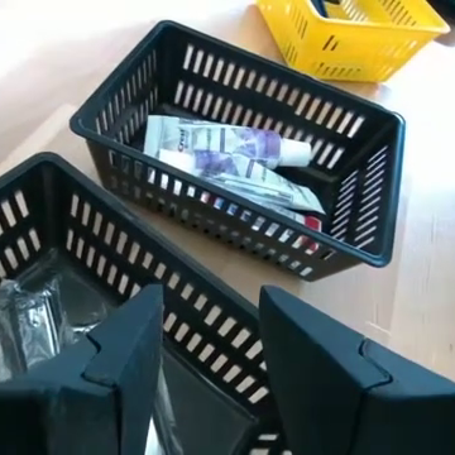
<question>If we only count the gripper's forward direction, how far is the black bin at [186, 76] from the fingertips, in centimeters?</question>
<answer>18cm ahead.</answer>
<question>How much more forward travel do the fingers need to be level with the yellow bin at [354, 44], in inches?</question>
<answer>Close to 9in.</answer>
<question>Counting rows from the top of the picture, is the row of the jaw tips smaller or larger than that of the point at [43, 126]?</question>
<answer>The row number is larger for the jaw tips.</answer>
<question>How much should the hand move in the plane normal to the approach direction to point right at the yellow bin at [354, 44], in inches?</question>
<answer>Move 5in right and 3in up.</answer>
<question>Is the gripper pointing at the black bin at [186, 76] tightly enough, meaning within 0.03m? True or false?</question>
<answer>False.</answer>
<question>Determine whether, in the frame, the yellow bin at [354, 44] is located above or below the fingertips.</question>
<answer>The yellow bin at [354, 44] appears above the fingertips in the frame.</answer>
